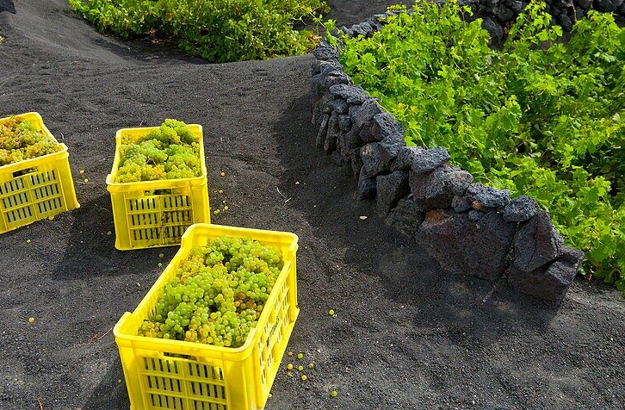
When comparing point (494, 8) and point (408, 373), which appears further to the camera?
point (494, 8)

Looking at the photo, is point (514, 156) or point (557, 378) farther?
point (514, 156)

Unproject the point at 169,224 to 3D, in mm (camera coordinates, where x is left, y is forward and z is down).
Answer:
(1099, 4640, 145)

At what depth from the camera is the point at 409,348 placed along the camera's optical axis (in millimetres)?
3893

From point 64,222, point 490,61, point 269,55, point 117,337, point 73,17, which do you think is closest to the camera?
point 117,337

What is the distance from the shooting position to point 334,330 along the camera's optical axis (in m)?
4.06

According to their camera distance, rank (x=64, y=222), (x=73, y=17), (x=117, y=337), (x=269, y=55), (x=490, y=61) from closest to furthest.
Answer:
1. (x=117, y=337)
2. (x=64, y=222)
3. (x=490, y=61)
4. (x=269, y=55)
5. (x=73, y=17)

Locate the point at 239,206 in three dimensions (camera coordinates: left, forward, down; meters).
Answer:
(0.64, 5.35, 0.01)

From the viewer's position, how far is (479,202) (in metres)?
4.14

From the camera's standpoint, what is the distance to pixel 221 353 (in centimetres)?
297

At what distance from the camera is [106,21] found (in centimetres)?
1088

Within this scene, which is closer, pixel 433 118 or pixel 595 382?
pixel 595 382

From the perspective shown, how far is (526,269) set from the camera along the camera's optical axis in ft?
13.1

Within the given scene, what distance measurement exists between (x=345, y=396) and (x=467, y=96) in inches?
134

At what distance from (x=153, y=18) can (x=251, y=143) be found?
5601mm

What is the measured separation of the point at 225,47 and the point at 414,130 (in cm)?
557

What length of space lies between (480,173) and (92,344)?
300cm

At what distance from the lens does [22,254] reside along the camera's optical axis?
15.4ft

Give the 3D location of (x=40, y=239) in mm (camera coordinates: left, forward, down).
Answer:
(2175, 4842, 269)

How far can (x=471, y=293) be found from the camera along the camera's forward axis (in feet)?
13.8

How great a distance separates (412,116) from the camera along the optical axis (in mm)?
5077

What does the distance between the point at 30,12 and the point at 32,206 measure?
7.24 meters

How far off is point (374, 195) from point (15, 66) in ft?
19.3
